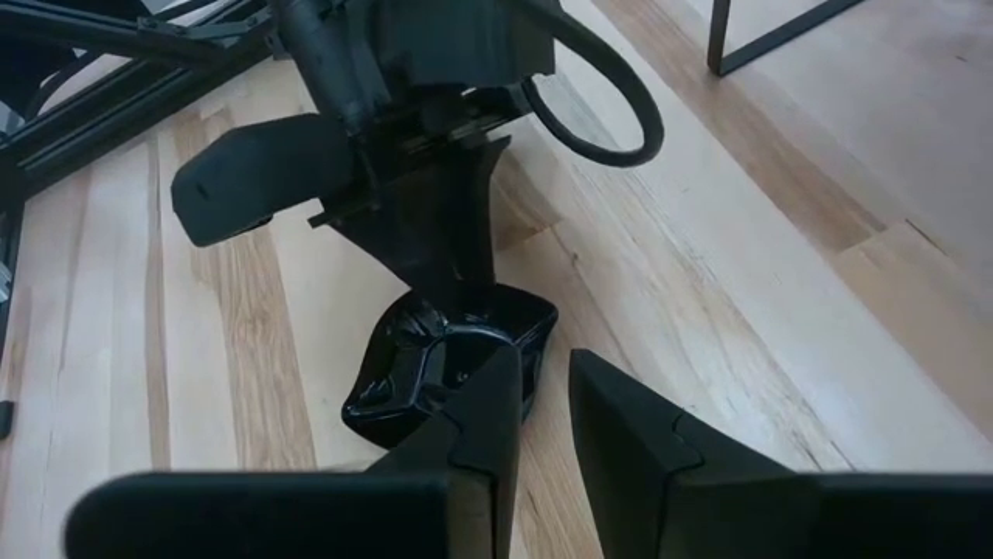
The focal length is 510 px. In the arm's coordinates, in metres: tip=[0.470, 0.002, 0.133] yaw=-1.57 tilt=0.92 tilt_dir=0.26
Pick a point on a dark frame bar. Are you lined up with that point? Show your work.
Dark frame bar: at (722, 62)
Where the gripper would land if lowered straight down: (618, 466)
Offset right in the picture: about 0.083 m
Offset up in the picture: about 0.210 m
Picture right, in the arm's axes = (cos(yaw), sin(yaw)) = (cos(-1.57), sin(-1.57)) = (0.001, -1.000)
Picture up, in the arm's axes = (-sin(yaw), cos(yaw)) = (1.000, 0.001)
Move = offset right * picture right + offset up * picture up = 0.083 * (0.001, -1.000) + 0.210 * (1.000, 0.001) = (0.210, -0.083) m
Goal = tip + move = (0.470, 0.002) + (0.210, -0.083) = (0.680, -0.081) m
Distance to move = sqrt(0.210^2 + (-0.083)^2) = 0.226 m
Lined up (within 0.02 m)? 0.226 >= 0.02, so no
